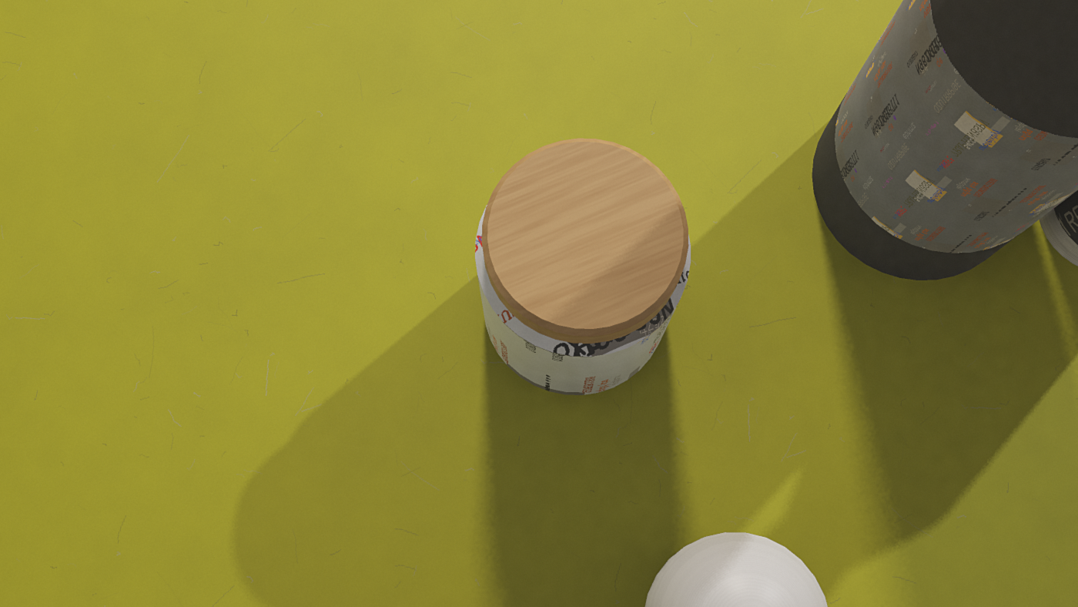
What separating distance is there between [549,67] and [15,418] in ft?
0.87

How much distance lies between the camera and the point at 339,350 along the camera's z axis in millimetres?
489

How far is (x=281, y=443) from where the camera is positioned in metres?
0.48

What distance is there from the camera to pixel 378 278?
1.630 ft

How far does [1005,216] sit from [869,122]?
0.187 ft

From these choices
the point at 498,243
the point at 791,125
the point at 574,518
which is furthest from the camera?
the point at 791,125

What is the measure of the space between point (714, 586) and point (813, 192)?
183mm

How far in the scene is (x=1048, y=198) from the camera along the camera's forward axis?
40.2cm

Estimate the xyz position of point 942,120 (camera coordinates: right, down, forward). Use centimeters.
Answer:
(12.6, -5.7, 37.6)

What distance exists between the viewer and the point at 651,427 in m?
0.48

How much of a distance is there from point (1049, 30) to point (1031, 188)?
9.2 centimetres

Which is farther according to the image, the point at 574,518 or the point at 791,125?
the point at 791,125

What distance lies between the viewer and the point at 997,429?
48.3cm

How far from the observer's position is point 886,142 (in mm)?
416

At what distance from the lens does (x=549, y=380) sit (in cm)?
45.8

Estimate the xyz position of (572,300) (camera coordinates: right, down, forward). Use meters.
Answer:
(0.011, -0.001, 0.390)

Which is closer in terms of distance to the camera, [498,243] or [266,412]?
[498,243]
